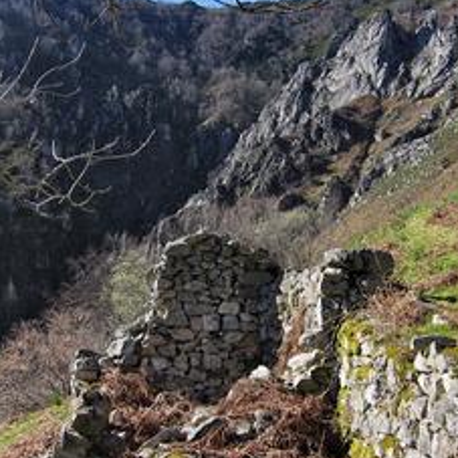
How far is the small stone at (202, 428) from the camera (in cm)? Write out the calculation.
Edges: (185, 440), (221, 417)
True size ≈ 38.8 cm
Apparent size = √((221 − 185)² + (440 − 417)²) = 43 px
Focal length ≈ 850 px
Distance = focal length × true size / apparent size = 850 × 38.8 / 43 = 767.0 cm
